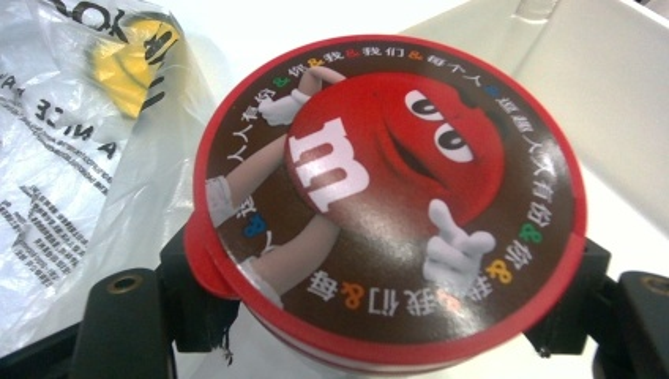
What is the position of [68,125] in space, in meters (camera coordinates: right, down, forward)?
(-0.181, -0.043, 0.232)

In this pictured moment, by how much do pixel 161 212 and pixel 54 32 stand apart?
21.5 cm

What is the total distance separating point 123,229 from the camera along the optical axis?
138 millimetres

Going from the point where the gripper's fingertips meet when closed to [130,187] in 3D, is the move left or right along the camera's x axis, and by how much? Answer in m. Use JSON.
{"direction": "left", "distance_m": 0.101}

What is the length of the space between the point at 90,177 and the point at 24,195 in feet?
0.126

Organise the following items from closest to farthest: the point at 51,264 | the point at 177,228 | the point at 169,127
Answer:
the point at 177,228 → the point at 169,127 → the point at 51,264

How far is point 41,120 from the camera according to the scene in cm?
23.2

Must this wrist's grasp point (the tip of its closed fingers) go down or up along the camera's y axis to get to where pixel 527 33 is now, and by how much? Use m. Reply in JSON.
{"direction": "up", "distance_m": 0.101}

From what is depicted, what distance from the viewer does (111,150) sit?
0.727 feet

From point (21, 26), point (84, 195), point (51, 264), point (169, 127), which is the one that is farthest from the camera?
point (21, 26)

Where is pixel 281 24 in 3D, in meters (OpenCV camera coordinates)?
(-0.043, -0.136, 0.284)

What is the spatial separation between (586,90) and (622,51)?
0.090 feet

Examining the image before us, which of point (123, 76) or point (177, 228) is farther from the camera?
point (123, 76)

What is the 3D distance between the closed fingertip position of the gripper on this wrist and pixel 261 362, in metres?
0.103

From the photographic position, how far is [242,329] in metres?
0.172

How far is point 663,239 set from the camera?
19.3 centimetres

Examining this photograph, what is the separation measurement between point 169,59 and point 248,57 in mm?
80

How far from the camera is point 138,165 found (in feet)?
0.521

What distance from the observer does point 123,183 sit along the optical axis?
156 mm

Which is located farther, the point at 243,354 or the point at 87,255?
the point at 243,354

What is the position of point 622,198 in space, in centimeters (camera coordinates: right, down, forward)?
(17.4, 0.6, 20.5)

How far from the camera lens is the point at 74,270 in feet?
0.596

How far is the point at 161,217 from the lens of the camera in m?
0.134

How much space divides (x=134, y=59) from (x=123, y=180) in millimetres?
144

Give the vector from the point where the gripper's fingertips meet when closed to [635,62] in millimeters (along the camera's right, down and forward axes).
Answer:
(146, -72, 63)

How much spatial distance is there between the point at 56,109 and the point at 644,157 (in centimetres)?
37.2

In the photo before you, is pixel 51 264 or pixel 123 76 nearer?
pixel 51 264
